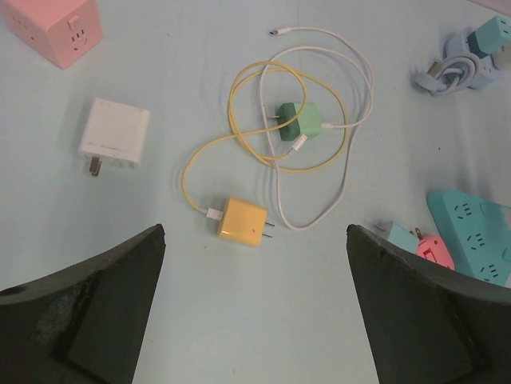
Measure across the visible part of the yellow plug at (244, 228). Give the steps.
Real span ~ 4.0 cm
Endpoints: (241, 242), (252, 204)
Span in pixels = sqrt((252 - 241)**2 + (242 - 204)**2) = 40 px
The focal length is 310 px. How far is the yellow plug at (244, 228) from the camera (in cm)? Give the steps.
Depth = focal length * real span / span in pixels = 310 * 4.0 / 40 = 31.0 cm
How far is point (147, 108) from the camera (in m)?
0.336
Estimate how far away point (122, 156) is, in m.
0.287
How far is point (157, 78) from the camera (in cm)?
34.8
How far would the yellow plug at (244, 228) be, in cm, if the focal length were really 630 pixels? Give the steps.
Depth = focal length * real span / span in pixels = 630 * 4.0 / 40 = 63.0 cm
